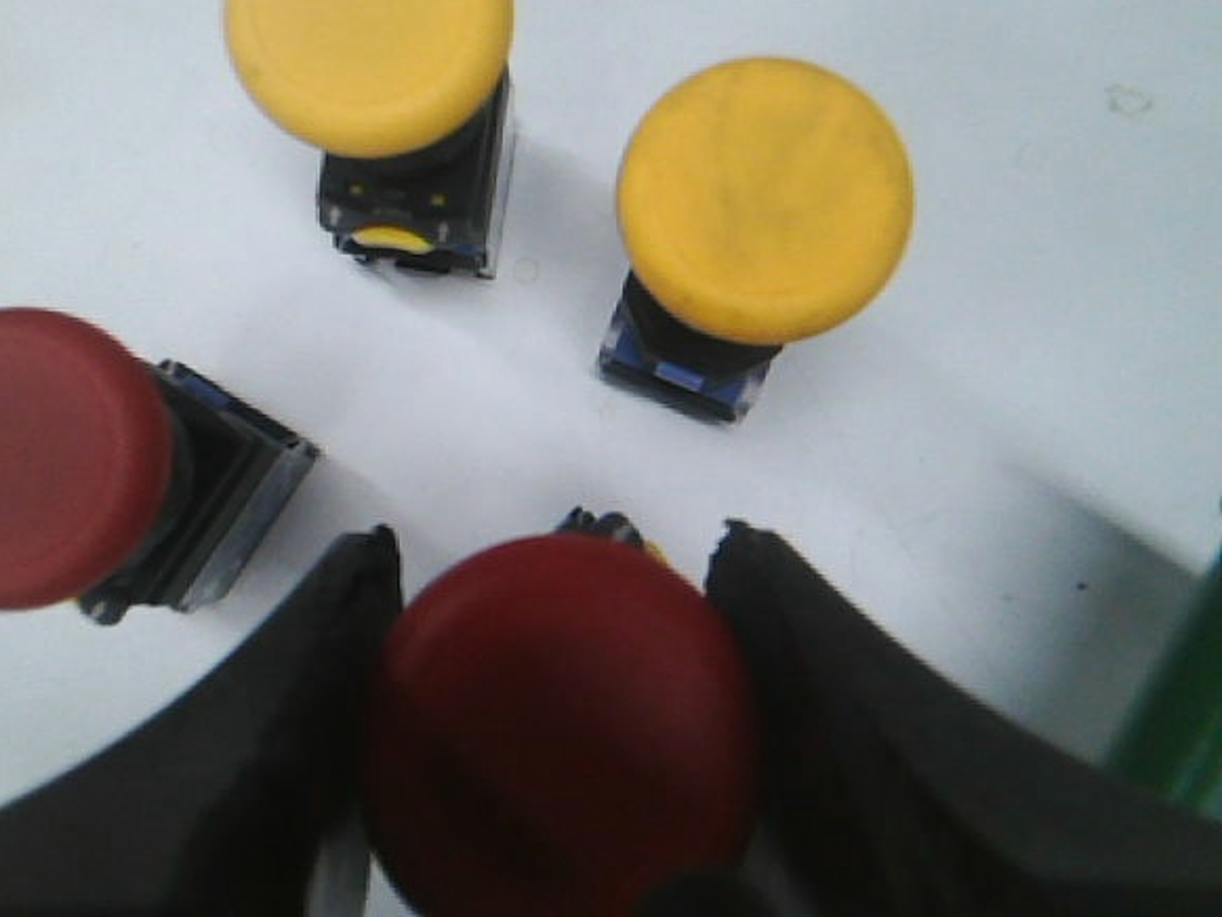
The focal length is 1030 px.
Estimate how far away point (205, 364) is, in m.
0.206
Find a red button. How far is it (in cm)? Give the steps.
Position in the image: (24, 428)
Edges: (24, 310), (24, 606)
Span in pixels = 606 - 310 = 296 px
Real span ≈ 3.7 cm
Depth = focal length × real span / span in pixels = 1030 × 3.7 / 296 = 12.9 cm
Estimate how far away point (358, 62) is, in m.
0.135
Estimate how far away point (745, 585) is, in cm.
11.2
